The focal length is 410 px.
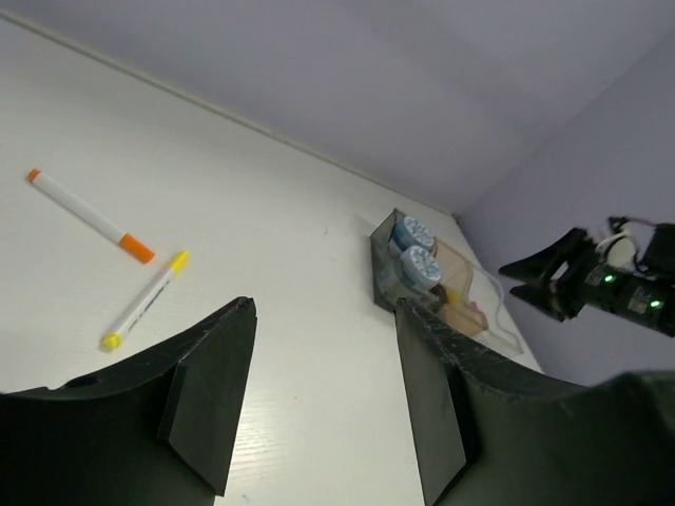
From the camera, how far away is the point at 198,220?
1.474 feet

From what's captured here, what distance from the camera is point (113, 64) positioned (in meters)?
0.548

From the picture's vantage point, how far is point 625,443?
0.035 m

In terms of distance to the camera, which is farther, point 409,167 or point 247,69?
point 409,167

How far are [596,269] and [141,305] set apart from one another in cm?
52.1

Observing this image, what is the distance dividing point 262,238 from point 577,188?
68.4 centimetres

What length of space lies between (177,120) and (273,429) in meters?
0.410

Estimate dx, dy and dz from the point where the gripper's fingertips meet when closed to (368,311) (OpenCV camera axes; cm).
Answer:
(4.3, 5.2, 39.3)

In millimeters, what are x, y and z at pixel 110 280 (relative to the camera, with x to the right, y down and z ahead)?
(-191, 18, 340)

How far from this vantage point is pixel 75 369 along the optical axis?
0.929 feet

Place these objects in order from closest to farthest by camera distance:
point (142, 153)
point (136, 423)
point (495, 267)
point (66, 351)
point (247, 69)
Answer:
point (136, 423) < point (66, 351) < point (142, 153) < point (247, 69) < point (495, 267)

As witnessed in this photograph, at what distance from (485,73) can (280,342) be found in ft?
2.028

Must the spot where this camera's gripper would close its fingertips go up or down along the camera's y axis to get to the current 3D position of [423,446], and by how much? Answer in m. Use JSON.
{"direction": "down", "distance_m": 0.032}

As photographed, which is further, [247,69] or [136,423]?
[247,69]

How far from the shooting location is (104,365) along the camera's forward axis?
0.974 feet

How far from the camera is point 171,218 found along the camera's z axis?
0.426m

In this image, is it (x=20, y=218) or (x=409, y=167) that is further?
(x=409, y=167)

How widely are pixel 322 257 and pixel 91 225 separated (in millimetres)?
276

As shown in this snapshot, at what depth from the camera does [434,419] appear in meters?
0.091

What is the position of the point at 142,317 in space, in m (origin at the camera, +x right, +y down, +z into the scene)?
(-0.163, 0.048, 0.338)

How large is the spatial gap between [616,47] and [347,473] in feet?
2.873

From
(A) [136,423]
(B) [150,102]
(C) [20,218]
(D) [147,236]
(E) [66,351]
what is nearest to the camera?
(A) [136,423]

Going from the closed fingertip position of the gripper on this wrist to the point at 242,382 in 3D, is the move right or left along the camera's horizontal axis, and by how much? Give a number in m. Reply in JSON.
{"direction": "left", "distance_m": 0.025}

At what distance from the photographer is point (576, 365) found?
0.776 metres

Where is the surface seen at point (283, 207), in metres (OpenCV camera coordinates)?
(-0.079, -0.072, 0.569)

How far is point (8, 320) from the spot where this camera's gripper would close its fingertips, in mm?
254

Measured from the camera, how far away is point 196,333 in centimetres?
10.5
